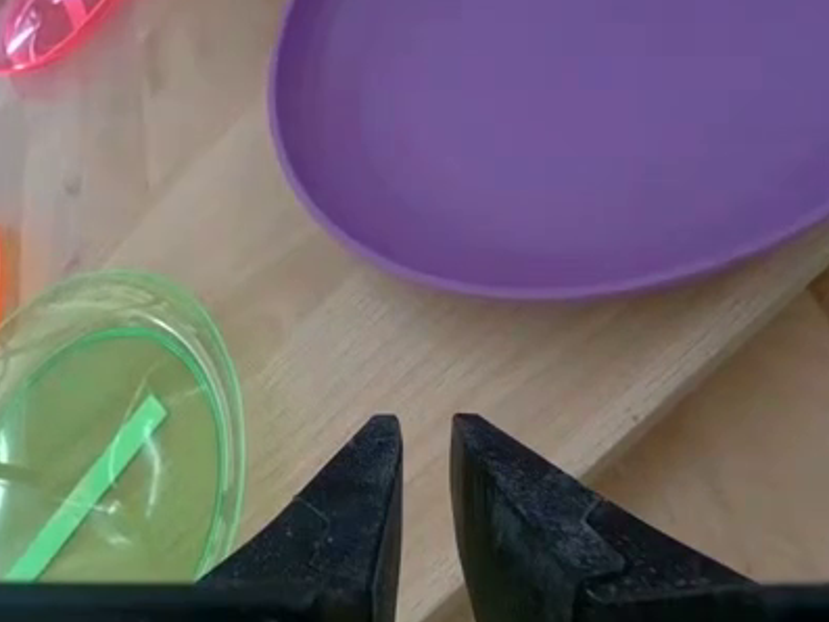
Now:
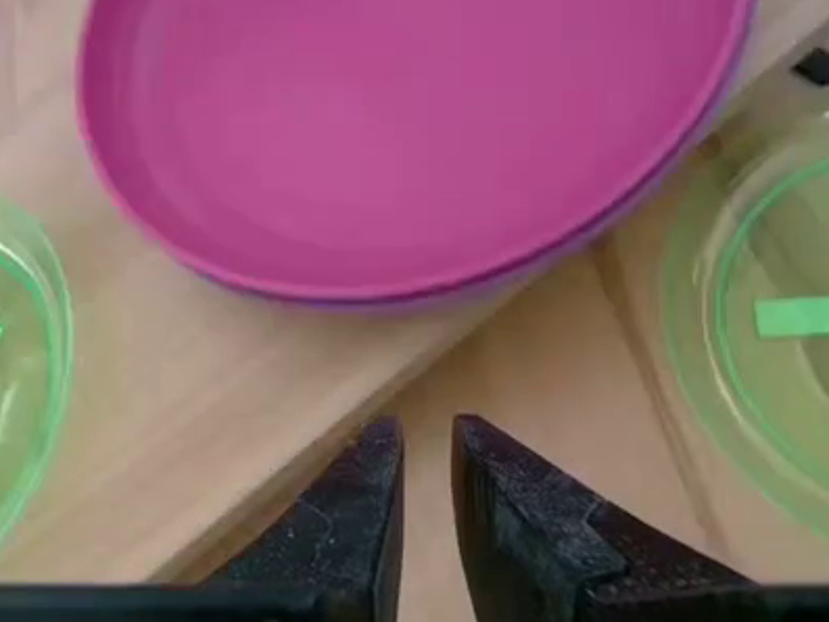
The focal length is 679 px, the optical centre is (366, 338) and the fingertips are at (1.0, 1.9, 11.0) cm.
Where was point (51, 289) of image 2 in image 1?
[211, 361]
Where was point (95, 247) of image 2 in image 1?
[254, 313]
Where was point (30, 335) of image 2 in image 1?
[195, 412]
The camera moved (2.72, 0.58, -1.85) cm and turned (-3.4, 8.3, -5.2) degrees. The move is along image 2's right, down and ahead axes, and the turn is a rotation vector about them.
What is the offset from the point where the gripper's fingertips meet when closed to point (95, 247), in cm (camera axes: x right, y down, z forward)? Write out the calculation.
In image 1: (254, 313)
Lens distortion: small
Corrected for the turn = (254, 313) rotated by (3.4, -8.3, 5.2) degrees = (154, 256)
Disparity in x = 154 - 95 = 59 px
Pixels from centre = 154 - 366 = -212 px
Depth = (focal length × move right - pixels from centre × move ahead) / disparity = (679 × 2.72 - (-212) × (-1.85)) / 59 = (1846.88 - 392.2) / 59 = 1454.68 / 59 = 24.7 cm
Right of the camera = (x - centre x) × depth / focal length = (95 - 366) × 24.7 / 679 = -9.9 cm
Down from the camera = (y - centre y) × depth / focal length = (247 - 338) × 24.7 / 679 = -3.3 cm
From the fingertips = (right, down, depth) - fingertips = (-9.9, -3.3, 24.7) - (1.0, 1.9, 11.0) = (-10.9, -5.2, 13.7) cm
Would the fingertips close on that exact spot? no
